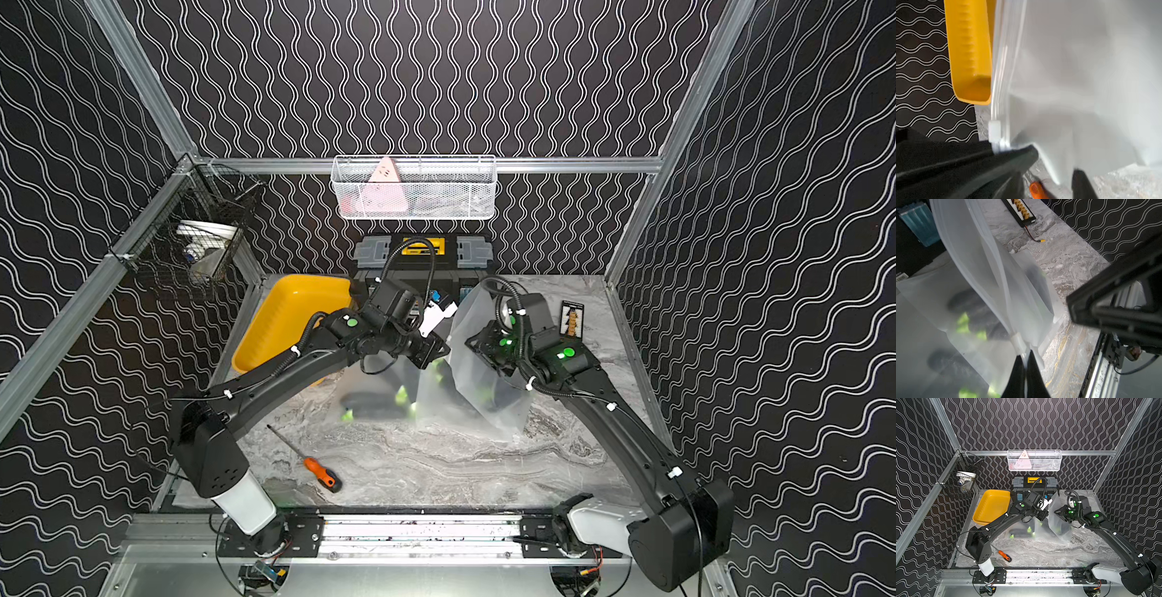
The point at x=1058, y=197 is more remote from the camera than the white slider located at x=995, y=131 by 14.1 inches.
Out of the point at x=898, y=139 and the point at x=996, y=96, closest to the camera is the point at x=996, y=96.
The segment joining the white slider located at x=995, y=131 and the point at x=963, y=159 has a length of 0.9 inches.
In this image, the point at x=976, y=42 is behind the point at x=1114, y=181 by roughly 12.1 inches.
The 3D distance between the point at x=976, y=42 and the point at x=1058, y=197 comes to 17.2 inches.
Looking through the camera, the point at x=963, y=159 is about 5.6 inches away.
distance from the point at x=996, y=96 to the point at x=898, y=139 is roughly 2.7 inches
